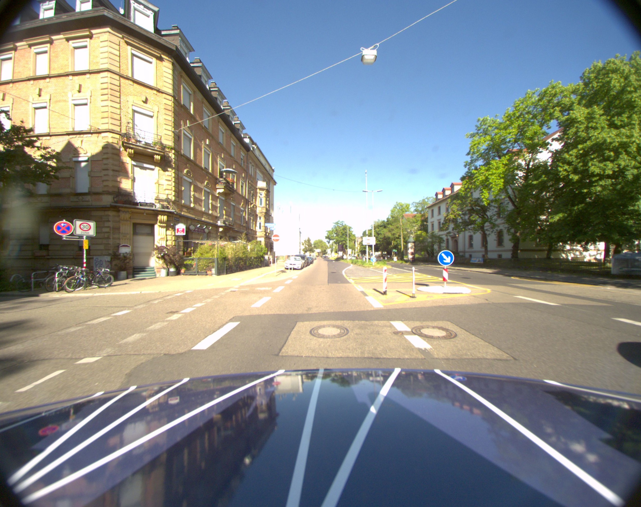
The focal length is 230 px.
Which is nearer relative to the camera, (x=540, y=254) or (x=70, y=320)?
(x=70, y=320)

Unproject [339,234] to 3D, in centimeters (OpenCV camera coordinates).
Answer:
(446, -549, 5707)

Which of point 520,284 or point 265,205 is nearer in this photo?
point 520,284

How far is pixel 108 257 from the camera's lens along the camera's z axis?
44.1 ft

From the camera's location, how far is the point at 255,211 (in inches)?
1295

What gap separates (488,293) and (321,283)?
7.94 metres

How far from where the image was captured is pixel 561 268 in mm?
17998

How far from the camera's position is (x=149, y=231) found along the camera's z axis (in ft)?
50.1

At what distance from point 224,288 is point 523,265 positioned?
87.3ft

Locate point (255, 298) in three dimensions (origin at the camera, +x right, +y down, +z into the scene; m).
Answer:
(-2.55, 1.63, 8.69)

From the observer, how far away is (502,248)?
108 ft

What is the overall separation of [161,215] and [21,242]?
28.4 ft

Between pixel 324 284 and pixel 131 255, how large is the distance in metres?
12.4

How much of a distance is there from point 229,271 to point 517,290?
17.3m

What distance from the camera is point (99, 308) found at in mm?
7206

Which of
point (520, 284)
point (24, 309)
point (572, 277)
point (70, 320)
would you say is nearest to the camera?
point (70, 320)

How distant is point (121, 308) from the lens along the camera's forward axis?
716 cm

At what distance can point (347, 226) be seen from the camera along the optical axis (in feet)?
184

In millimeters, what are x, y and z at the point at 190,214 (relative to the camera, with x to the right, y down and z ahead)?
(-10280, -3253, 17642)

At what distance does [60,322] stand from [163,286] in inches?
240

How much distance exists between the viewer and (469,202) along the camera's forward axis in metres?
32.4

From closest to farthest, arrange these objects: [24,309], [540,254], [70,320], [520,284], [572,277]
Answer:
[70,320] → [24,309] → [520,284] → [572,277] → [540,254]
